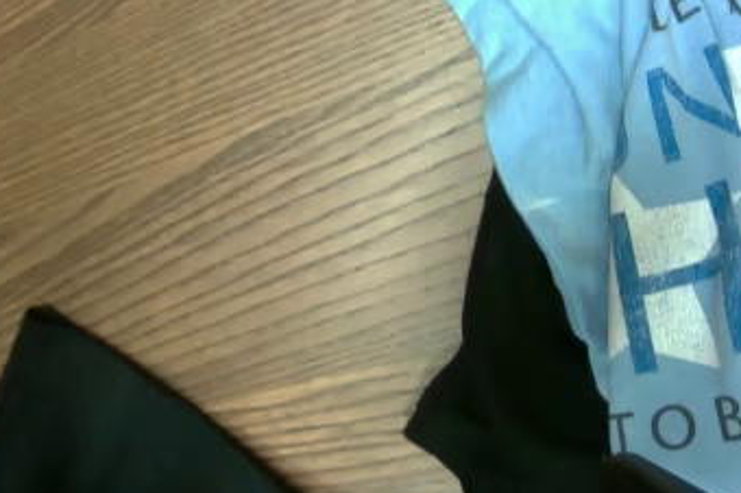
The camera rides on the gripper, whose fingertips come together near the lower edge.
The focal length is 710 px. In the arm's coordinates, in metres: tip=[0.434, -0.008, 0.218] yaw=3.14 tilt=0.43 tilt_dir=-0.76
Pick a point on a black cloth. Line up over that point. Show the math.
Black cloth: at (506, 422)
Spot straight below the gripper: (443, 243)
Gap right in the picture: about 0.030 m
Gap up in the picture: about -0.069 m
Picture right, in the arm's axes = (cos(yaw), sin(yaw)) = (cos(3.14), sin(3.14)) = (-1.000, 0.002)
Picture up, in the arm's axes = (-sin(yaw), cos(yaw)) = (-0.002, -1.000)
Move = gap right * picture right + gap up * picture up = 0.030 * (-1.000, 0.002) + (-0.069) * (-0.002, -1.000) = (-0.030, 0.069) m
New position = tip + move = (0.434, -0.008) + (-0.030, 0.069) = (0.404, 0.061) m
Distance to move = sqrt((-0.030)^2 + 0.069^2) = 0.075 m
Lined up to begin with (within 0.02 m)? 0.075 >= 0.02, so no
